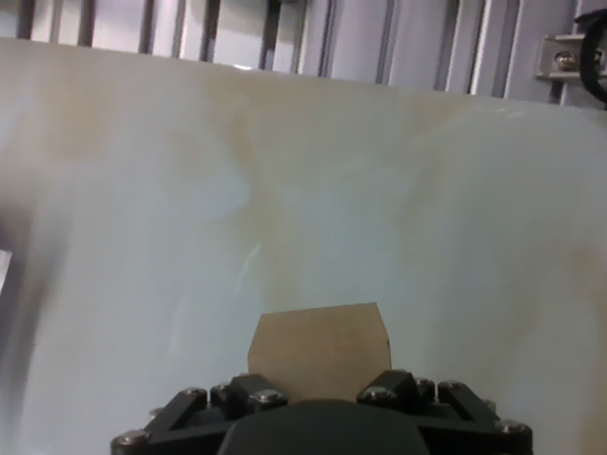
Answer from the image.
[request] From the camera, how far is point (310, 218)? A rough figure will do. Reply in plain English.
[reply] The distance from the camera to point (310, 218) is 396 millimeters.
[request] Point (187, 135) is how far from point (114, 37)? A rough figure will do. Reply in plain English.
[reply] Straight-line distance, point (114, 37) to point (187, 135): 80 millimeters.
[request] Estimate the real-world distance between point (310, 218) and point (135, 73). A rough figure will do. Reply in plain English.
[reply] The straight-line distance between point (310, 218) and point (135, 73) is 151 millimeters.
